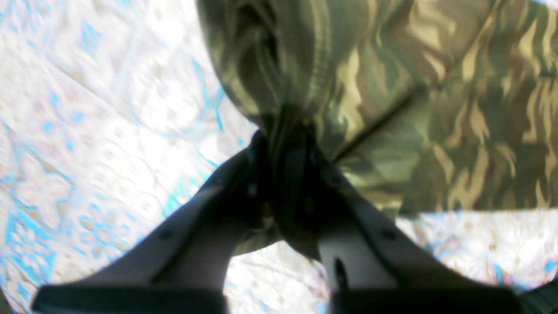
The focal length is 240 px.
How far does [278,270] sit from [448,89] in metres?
0.243

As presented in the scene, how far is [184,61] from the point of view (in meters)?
0.227

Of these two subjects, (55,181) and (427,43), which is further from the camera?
(55,181)

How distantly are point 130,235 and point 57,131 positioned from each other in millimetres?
137

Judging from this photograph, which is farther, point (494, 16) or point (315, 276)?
point (315, 276)

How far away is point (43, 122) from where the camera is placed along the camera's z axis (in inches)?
9.93

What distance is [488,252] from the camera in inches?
9.58

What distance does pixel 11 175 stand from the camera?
0.884ft

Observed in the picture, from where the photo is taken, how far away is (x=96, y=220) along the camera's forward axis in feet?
0.885

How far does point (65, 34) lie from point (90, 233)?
215mm

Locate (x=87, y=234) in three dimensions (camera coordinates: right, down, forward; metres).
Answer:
(-0.230, 0.088, 0.274)

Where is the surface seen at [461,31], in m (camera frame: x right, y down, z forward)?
(0.145, -0.105, 0.192)

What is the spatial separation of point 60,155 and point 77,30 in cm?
13.2

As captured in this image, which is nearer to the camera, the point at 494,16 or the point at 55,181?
the point at 494,16

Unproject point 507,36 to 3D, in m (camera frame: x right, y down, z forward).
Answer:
(0.183, -0.101, 0.190)

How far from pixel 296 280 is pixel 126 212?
8.11 inches

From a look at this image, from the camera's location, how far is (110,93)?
23.9 centimetres

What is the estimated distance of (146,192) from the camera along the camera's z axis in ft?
0.847

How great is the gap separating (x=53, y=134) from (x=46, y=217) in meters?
0.103

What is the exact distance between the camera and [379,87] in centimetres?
20.1

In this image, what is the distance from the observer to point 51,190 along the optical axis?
26.8cm
